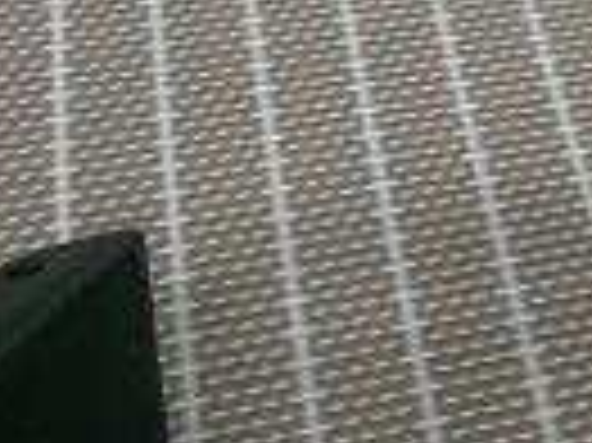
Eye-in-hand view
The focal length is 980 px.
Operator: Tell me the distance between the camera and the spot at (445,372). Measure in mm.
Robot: About 113 millimetres.
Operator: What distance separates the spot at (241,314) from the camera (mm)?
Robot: About 120 millimetres.
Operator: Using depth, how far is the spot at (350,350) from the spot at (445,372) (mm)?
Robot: About 11 millimetres.
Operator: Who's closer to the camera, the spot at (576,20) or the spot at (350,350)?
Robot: The spot at (350,350).
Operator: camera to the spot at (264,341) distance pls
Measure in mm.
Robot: About 118 millimetres.
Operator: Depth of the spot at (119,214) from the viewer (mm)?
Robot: About 128 millimetres.
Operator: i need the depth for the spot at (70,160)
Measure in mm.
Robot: About 133 millimetres.
